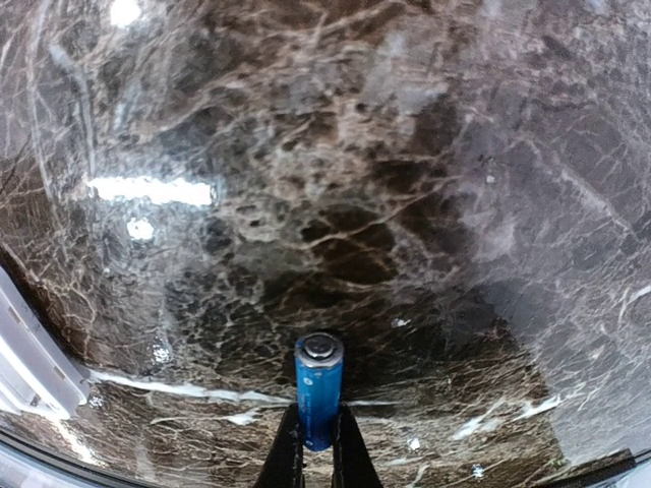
How far back from the lens is the blue battery at pixel column 318, row 391? I need it in inches.
2.9 inches
does pixel column 519, row 433 exceed 10 inches in distance from the camera
Return a boolean.
false
Which is the closer of the two, pixel column 166, row 351 or pixel column 577, row 460?
pixel column 166, row 351
At what distance from the camera does pixel column 234, row 350 appear? I need it in inches.
3.1 inches
Checking: how far is pixel column 477, row 321 from my camera right now? I need it in inches.
2.9 inches
